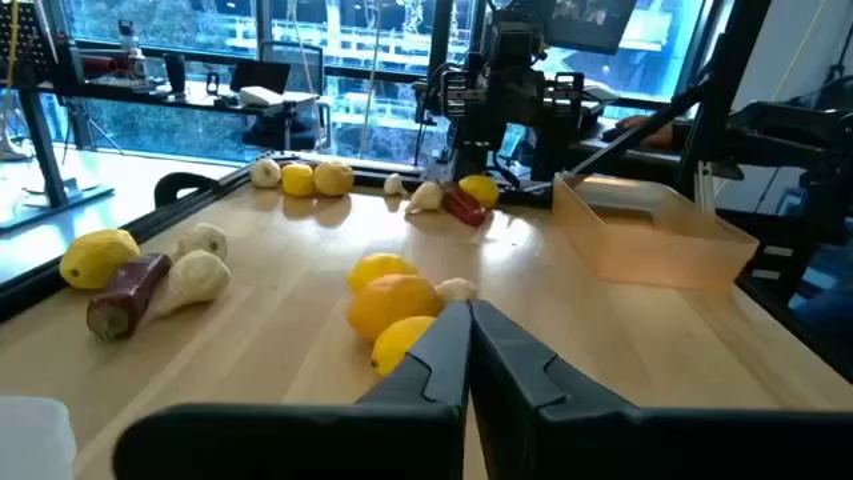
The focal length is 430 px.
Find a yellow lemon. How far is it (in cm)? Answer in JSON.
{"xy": [404, 332], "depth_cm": 31.0}
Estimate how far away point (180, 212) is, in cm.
55.1
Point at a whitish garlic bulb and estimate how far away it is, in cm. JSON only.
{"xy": [428, 195], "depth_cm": 65.9}
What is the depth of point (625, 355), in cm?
38.1
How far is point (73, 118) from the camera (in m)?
3.40
